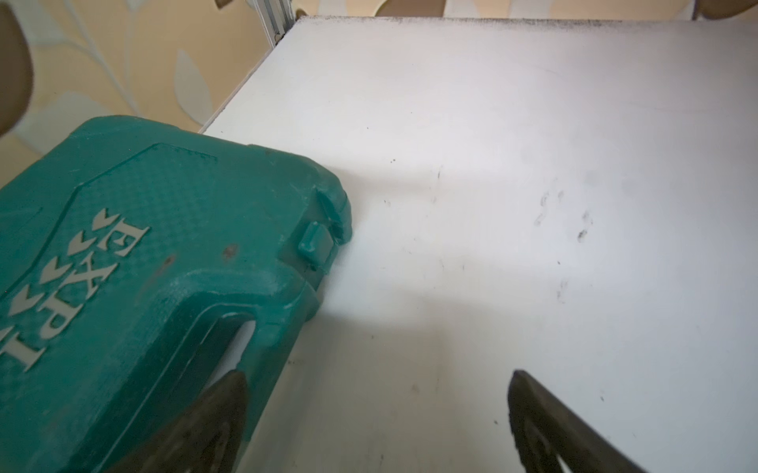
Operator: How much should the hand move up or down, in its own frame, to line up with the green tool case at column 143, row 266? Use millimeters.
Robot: It's 24 millimeters up in the gripper's frame.
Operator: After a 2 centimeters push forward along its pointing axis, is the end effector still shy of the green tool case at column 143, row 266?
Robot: yes
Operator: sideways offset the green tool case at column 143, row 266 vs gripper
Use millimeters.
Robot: 105 millimeters to the left, approximately.
